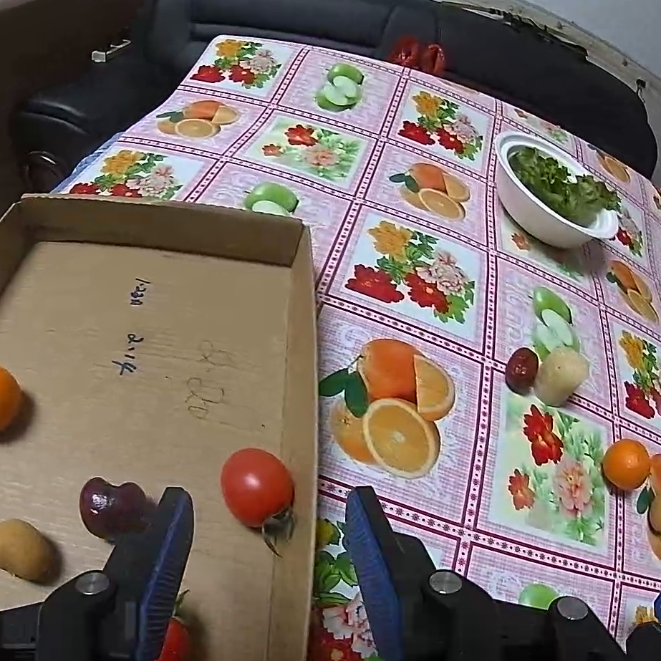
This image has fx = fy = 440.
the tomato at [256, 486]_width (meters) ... 0.03
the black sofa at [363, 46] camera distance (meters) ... 1.08
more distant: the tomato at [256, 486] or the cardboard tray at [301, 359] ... cardboard tray
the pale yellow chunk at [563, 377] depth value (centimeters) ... 24
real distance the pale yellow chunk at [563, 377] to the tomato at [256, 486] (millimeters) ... 208
